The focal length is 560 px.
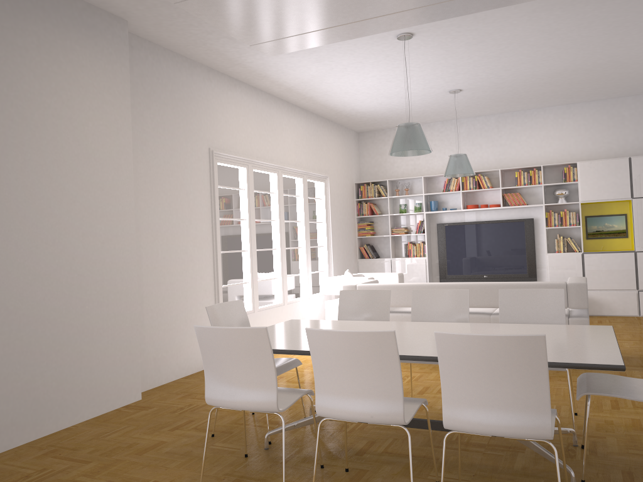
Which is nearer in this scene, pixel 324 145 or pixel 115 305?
pixel 115 305

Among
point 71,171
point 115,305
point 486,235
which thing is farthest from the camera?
point 486,235

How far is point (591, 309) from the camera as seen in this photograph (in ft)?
29.1

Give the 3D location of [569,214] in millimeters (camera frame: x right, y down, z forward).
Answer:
(4047, -245, 9073)

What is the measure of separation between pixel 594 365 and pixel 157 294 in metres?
4.18

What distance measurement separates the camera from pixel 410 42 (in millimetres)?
6080

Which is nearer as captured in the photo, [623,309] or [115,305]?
[115,305]

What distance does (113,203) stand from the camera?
4907mm

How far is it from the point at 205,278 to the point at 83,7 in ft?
9.83

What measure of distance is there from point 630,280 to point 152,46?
7635 millimetres

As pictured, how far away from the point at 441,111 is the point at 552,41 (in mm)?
3252

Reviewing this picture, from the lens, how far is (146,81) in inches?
221

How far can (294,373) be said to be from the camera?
5.83 metres

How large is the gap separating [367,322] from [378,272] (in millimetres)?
6149

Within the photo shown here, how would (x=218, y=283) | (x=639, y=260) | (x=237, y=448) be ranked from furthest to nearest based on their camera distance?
(x=639, y=260)
(x=218, y=283)
(x=237, y=448)

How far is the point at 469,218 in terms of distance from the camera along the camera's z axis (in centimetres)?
998

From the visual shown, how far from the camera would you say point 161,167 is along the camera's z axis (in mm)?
5752

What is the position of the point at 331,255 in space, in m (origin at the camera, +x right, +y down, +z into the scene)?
(0.17, 0.45, 9.46)

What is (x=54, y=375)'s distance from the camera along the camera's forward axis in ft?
14.0

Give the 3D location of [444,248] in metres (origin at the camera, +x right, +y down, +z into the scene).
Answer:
(2.23, 0.35, 10.10)

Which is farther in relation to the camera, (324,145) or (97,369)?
(324,145)

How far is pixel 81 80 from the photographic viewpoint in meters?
4.66

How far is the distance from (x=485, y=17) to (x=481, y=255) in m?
5.15
